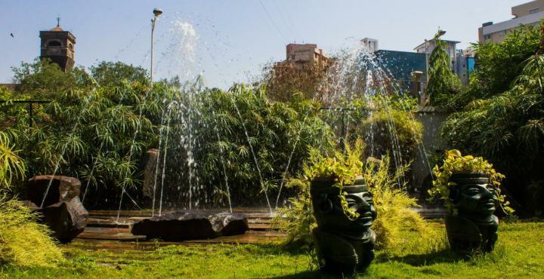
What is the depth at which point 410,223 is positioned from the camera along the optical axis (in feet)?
17.8

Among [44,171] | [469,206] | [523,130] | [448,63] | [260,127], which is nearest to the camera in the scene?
[469,206]

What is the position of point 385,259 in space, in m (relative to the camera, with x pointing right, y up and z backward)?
(1.09, -1.15, -4.78)

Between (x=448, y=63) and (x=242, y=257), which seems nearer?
(x=242, y=257)

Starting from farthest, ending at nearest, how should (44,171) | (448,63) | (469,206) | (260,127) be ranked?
(448,63) → (260,127) → (44,171) → (469,206)

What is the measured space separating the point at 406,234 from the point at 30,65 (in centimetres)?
4035

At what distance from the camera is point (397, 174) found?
538 cm

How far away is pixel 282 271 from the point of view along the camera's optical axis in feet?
14.4

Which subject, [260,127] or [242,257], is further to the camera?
[260,127]

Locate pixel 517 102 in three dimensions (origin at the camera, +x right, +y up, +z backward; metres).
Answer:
(4.21, 0.63, -8.52)

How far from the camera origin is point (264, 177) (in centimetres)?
1107

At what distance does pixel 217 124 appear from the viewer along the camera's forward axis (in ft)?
36.3

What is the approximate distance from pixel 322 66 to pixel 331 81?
128 centimetres

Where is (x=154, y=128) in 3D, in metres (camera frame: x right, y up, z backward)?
(-2.58, 0.24, -10.94)

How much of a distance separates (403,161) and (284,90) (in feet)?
38.0

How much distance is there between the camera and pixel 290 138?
1136 cm

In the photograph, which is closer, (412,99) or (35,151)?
(35,151)

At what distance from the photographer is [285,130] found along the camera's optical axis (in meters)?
11.5

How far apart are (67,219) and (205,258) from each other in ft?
6.06

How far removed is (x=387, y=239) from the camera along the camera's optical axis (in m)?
5.00

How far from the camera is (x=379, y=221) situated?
5.01 meters

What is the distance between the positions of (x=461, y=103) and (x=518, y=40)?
2.17 metres

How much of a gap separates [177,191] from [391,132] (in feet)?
19.0
